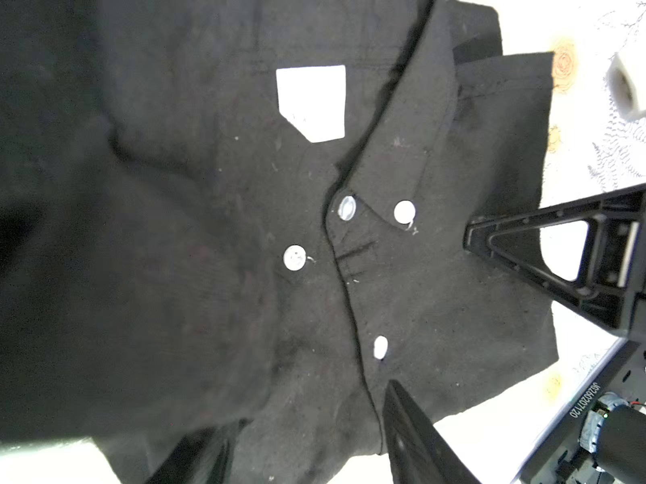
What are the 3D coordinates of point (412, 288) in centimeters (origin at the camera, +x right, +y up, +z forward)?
(5.1, -2.5, 16.0)

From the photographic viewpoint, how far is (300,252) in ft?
0.44

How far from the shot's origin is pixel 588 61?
0.781ft

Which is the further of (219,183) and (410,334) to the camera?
(410,334)

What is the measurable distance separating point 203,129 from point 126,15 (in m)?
0.04

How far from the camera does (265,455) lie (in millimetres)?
130

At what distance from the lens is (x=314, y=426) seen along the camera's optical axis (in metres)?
0.14

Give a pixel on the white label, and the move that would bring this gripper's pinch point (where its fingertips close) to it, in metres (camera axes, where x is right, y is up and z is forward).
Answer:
(312, 102), offset (0.000, 0.110, 0.030)

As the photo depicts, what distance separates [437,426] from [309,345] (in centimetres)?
14.5

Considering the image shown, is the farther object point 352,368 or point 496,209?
point 496,209

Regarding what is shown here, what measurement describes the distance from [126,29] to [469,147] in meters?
0.17

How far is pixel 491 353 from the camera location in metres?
0.19

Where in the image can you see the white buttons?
[294, 257]

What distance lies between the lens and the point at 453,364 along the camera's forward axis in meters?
0.18

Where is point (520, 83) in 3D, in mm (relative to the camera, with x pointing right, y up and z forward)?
(111, 84, 161)

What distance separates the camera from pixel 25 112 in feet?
0.28

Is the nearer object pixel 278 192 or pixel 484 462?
pixel 278 192

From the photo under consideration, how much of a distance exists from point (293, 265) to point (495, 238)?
4.71 inches

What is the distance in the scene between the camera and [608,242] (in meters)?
0.14
